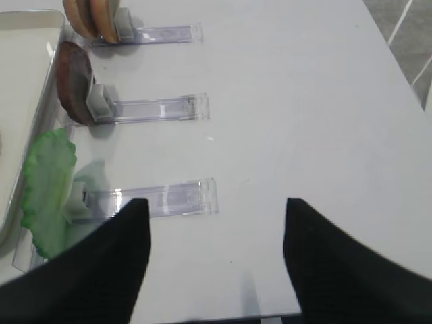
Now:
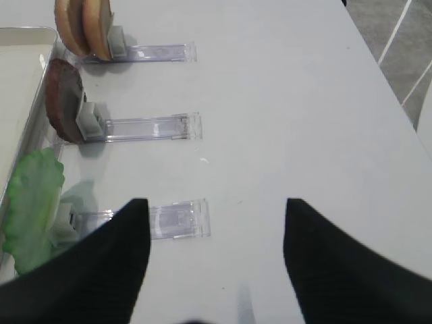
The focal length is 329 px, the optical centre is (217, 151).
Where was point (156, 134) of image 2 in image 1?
[163, 115]
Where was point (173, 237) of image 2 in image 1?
[181, 214]
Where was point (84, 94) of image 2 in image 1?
[93, 76]
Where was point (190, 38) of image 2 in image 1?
[196, 19]
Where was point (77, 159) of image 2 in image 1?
[88, 140]
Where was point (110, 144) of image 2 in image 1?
[119, 125]
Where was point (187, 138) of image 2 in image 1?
[195, 118]
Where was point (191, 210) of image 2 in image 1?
[199, 189]
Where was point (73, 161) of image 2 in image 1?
[85, 142]
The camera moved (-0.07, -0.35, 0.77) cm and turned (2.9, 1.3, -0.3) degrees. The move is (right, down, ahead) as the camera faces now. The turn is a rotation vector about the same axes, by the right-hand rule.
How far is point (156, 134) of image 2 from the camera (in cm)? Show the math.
Match in image 1: (163, 115)
Lens distortion: small
With the camera's turn undone = (163, 115) rotated by (-2.9, -1.3, 0.3) degrees = (156, 131)
Shift in y = 131 - 134 = -3 px, too small to triangulate
Estimated depth ≈ 40.6 cm
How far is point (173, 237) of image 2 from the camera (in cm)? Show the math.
Match in image 1: (181, 214)
Lens distortion: small
With the camera's turn undone = (181, 214) rotated by (-2.9, -1.3, 0.3) degrees = (173, 231)
Shift in y = 231 - 237 = -6 px, too small to triangulate
Estimated depth ≈ 32.7 cm
